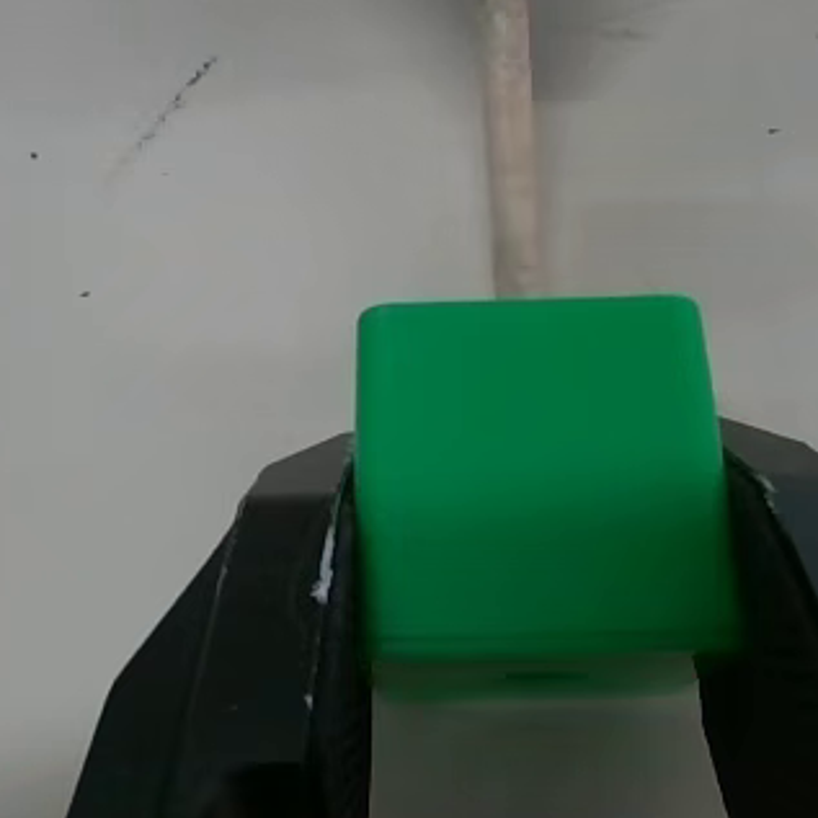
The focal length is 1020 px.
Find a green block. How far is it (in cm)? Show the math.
Pixel: (540, 486)
Opposite edges: (358, 490), (721, 470)
Size in the image = sqrt((721 - 358)^2 + (490 - 470)^2) = 364 px
Real size: about 2.7 cm
Depth = focal length * real size / size in the image = 1020 * 2.7 / 364 = 7.6 cm
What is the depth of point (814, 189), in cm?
11.4
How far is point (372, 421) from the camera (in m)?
0.079
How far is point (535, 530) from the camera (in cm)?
7.4
